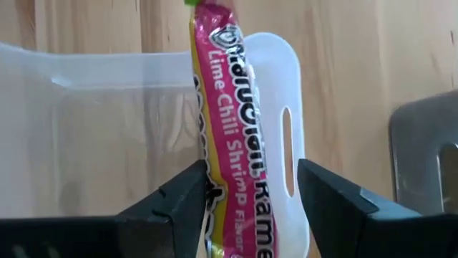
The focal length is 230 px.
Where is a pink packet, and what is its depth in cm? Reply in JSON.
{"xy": [225, 136], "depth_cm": 9.1}
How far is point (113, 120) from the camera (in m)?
0.200
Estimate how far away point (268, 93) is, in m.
0.208
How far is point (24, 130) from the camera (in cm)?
19.3
